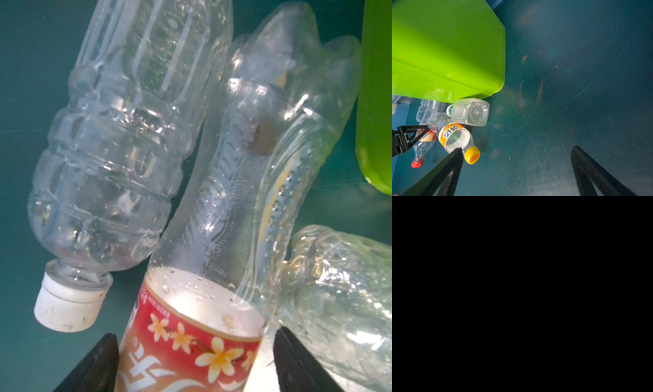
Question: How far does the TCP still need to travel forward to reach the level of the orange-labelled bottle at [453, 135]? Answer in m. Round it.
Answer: Approximately 0.13 metres.

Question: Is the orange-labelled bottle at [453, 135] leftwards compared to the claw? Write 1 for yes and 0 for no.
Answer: 1

